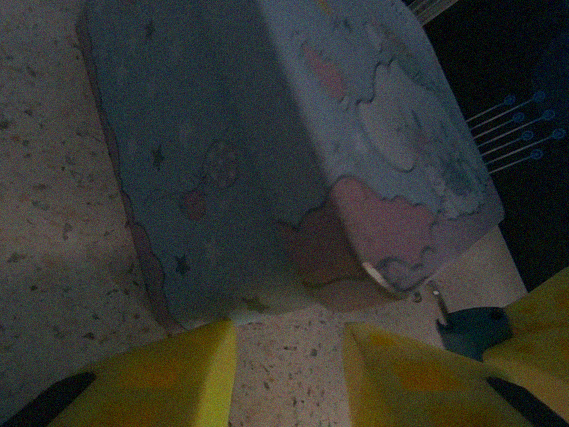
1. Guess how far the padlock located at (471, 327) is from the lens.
The depth is 0.127m.
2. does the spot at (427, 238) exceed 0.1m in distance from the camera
no
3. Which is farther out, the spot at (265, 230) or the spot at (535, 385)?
The spot at (535, 385) is further.
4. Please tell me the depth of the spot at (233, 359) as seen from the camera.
Its depth is about 0.090m.
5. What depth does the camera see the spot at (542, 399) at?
That's 0.115m.
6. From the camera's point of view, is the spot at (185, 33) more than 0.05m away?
yes
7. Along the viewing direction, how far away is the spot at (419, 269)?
It's about 0.073m away.
